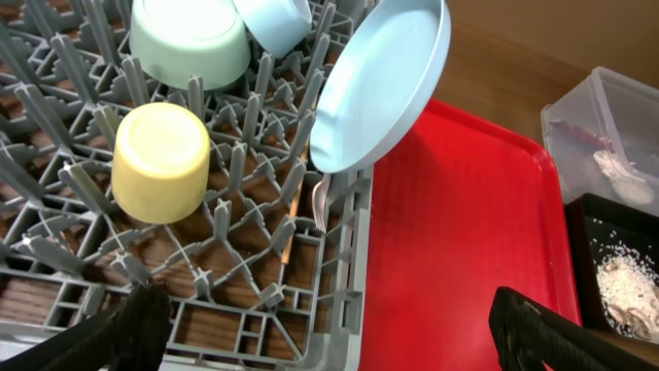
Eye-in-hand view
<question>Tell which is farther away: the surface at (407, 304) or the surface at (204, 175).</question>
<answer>surface at (407, 304)</answer>
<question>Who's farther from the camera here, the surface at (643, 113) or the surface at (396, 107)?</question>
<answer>surface at (643, 113)</answer>
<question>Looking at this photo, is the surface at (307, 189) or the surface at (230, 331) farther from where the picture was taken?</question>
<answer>surface at (307, 189)</answer>
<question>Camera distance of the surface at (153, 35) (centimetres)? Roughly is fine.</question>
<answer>29</answer>
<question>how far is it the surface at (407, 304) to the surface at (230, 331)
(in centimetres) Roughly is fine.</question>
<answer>18</answer>
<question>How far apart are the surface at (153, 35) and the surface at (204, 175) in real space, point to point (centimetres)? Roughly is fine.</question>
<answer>14</answer>
